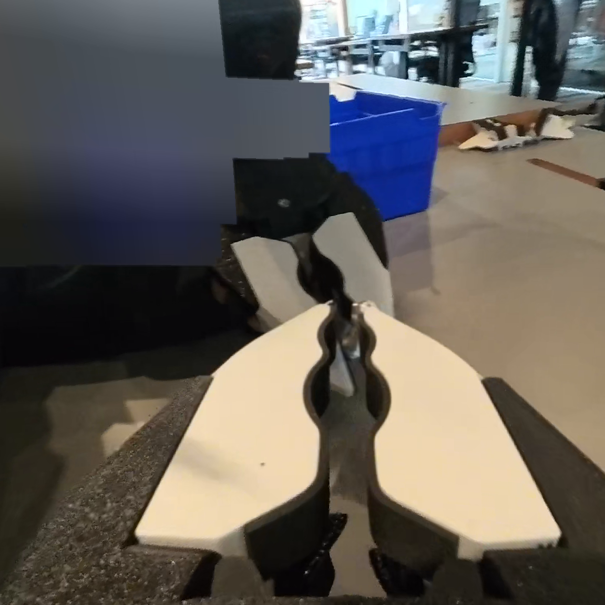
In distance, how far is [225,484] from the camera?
0.069 metres

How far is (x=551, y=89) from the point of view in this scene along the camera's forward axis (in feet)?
9.997

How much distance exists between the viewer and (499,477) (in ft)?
0.215

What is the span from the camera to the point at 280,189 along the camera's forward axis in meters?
0.231

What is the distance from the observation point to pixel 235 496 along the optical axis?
67 mm

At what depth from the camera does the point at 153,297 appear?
0.294m

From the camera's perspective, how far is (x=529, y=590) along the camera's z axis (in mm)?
49

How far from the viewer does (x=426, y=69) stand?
4.412 m
